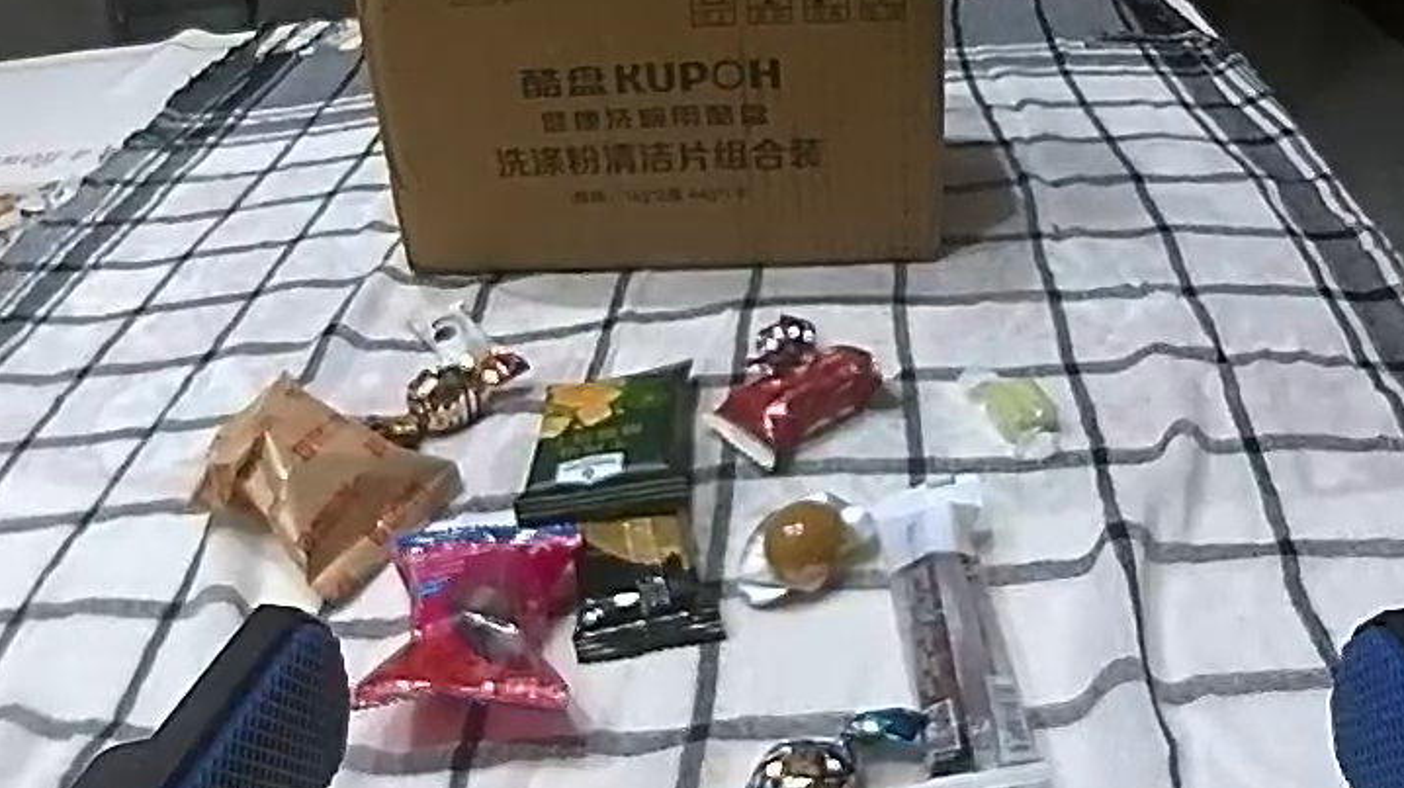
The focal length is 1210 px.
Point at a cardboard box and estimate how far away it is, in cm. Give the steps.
Position in the image: (654, 61)
Endpoints: (371, 67), (942, 51)
Span in pixels = √((942 − 371)² + (67 − 51)²) = 571 px
True span ≈ 23.0 cm
Depth = focal length × true span ÷ span in pixels = 1210 × 23.0 ÷ 571 = 48.7 cm
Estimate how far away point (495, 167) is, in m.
0.48
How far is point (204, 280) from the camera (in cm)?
51.8
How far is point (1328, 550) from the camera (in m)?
0.34
